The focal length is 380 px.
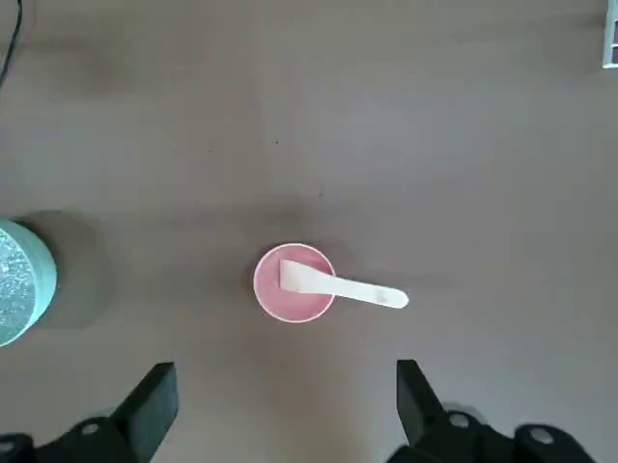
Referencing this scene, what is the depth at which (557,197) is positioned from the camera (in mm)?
557

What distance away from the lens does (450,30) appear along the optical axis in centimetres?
52.5

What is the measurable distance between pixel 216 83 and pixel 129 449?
21.69 inches

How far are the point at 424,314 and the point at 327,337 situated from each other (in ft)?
0.524

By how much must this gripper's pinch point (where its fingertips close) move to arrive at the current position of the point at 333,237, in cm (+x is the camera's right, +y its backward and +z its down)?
(4.5, -42.8, -4.7)

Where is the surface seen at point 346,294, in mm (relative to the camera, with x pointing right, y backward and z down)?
(50, -523, 86)

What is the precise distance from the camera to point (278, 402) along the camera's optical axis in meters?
0.638

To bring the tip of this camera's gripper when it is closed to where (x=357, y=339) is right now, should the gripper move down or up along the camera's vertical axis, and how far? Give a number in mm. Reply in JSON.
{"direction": "down", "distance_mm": 119}

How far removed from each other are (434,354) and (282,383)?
10.11 inches

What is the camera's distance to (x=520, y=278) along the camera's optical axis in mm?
581

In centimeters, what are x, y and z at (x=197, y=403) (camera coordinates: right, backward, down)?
(-19.6, -64.6, 29.7)

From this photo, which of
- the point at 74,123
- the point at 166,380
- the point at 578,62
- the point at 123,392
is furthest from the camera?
the point at 123,392

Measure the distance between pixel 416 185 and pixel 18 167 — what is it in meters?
0.624

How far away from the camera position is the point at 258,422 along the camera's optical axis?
0.646 meters

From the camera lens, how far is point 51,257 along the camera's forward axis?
60.9 cm

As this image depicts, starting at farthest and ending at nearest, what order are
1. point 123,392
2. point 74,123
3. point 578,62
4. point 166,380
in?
point 123,392 → point 74,123 → point 578,62 → point 166,380

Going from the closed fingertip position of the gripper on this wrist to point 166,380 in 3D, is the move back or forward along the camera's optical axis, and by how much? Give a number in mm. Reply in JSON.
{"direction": "back", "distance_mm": 29}

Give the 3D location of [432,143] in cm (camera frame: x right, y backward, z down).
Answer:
(18.1, -55.3, -13.3)

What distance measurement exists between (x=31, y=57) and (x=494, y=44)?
681mm

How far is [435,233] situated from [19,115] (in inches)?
26.26

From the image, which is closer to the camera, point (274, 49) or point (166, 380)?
point (166, 380)

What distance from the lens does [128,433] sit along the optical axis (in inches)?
4.13

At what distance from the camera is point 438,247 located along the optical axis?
0.579 m

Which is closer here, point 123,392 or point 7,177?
point 7,177

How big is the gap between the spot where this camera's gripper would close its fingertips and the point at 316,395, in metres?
0.526

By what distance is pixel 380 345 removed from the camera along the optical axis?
0.611 m

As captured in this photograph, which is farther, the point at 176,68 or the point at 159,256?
the point at 159,256
